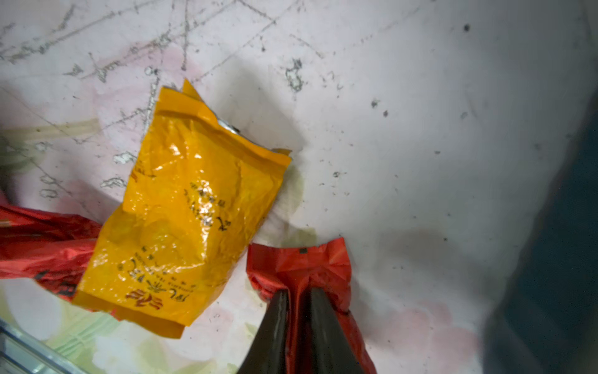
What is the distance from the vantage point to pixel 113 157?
5.02 inches

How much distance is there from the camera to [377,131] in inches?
3.84

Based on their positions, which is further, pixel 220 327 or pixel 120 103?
pixel 220 327

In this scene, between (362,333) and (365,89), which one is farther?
(362,333)

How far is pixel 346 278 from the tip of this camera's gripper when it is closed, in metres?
0.027

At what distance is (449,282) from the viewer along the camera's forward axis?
0.106 m

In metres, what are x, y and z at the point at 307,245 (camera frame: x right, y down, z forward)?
(0.006, 0.032, 0.116)

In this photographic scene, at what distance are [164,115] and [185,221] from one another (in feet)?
0.132

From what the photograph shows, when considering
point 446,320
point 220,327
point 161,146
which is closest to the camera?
point 161,146

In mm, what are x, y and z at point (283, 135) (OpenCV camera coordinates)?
(-6, -22, 106)

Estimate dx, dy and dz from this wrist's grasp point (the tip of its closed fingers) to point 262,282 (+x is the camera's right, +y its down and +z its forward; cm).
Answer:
(-1.6, -0.8, 0.2)

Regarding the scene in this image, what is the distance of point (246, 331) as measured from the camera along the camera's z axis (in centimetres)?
13.7

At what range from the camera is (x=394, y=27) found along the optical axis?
0.088 m

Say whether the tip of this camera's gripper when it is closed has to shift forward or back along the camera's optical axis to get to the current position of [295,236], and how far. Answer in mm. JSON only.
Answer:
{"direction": "forward", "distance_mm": 21}

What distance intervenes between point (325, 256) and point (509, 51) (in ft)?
0.365

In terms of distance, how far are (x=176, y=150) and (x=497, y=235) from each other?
145 mm

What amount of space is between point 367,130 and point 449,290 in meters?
0.087

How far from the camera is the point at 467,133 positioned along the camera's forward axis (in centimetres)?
9.1

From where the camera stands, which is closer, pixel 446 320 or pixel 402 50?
pixel 402 50

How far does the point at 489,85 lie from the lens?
0.281ft

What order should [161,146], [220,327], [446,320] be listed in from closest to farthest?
[161,146], [446,320], [220,327]

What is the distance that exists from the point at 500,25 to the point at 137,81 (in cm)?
17.0

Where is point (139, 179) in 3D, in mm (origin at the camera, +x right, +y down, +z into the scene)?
(-67, -1, 89)

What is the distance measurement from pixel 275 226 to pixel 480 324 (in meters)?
0.116

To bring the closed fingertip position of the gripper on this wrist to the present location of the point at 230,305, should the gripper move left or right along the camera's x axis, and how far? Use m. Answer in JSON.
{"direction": "left", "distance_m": 0.042}

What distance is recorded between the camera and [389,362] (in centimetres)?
12.2

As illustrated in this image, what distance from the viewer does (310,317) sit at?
3.39 inches
